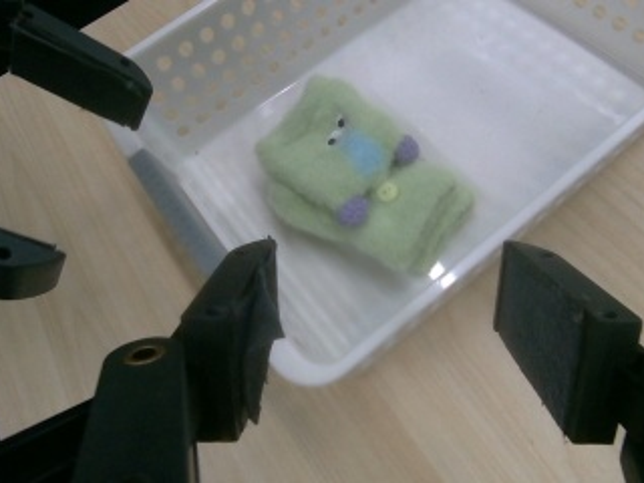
- Compute the depth of the point at (75, 222) in camera coordinates. Measure in centimeters.
- 31.2 centimeters
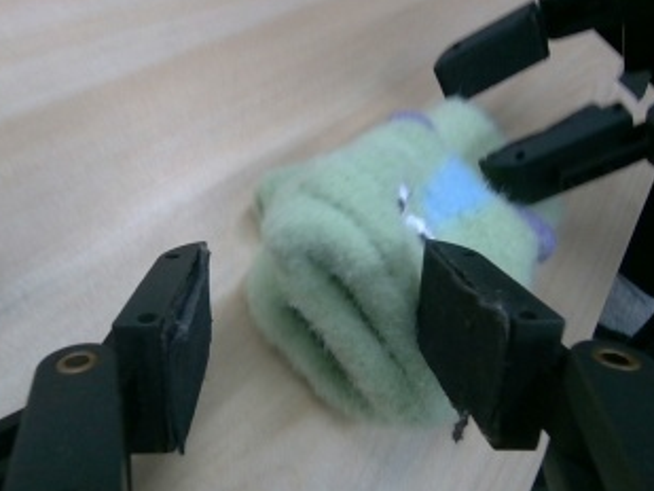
- Compute the depth of the point at (60, 286) in camera coordinates. Measure in centimeters.
- 11.2 centimeters
